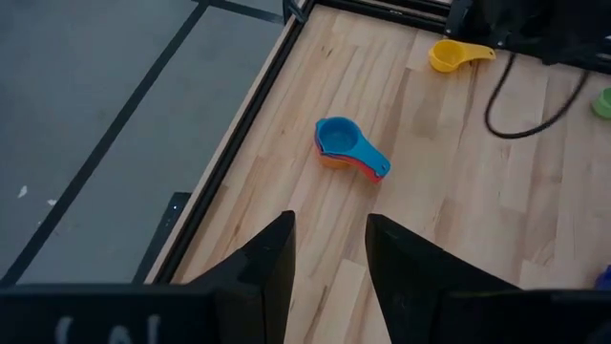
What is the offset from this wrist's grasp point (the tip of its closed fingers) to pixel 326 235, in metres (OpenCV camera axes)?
(0.021, 0.084, 0.417)

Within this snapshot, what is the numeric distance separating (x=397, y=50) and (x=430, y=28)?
0.095 meters

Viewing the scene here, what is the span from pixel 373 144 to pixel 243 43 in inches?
58.25

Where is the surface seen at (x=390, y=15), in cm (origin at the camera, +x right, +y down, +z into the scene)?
(19.0, -36.2, 70.0)

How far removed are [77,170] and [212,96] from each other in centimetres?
75.6

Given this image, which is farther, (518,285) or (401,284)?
(518,285)

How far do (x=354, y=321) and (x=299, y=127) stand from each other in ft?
1.173

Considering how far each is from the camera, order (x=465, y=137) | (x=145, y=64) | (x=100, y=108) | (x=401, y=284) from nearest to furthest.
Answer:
(x=401, y=284), (x=465, y=137), (x=100, y=108), (x=145, y=64)

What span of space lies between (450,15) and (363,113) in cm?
31.2

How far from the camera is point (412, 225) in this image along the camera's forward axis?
528 millimetres

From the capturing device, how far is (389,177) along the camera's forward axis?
1.846 ft

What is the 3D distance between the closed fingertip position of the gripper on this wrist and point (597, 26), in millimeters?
407

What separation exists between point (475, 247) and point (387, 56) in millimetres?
422

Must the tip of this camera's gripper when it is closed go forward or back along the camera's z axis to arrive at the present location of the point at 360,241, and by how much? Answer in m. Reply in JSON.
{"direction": "forward", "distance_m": 0.412}

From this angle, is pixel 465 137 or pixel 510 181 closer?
pixel 510 181

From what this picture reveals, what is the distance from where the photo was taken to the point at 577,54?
36.7 centimetres

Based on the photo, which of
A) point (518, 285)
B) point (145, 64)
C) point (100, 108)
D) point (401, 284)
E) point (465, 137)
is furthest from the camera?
point (145, 64)

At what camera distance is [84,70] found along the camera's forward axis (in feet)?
5.812

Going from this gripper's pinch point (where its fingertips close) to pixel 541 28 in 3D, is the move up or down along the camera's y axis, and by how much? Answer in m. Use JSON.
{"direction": "up", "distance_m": 0.202}

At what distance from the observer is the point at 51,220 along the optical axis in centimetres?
142.0

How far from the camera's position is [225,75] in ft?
5.610

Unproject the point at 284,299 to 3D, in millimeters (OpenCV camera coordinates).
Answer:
(-6, 32, 80)

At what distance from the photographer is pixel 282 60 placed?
670 millimetres

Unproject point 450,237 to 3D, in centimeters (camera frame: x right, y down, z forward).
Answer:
(24.0, 10.5, 51.8)

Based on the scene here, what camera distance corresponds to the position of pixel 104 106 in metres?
1.665

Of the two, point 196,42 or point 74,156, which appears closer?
point 74,156

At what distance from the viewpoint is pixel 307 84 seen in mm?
649
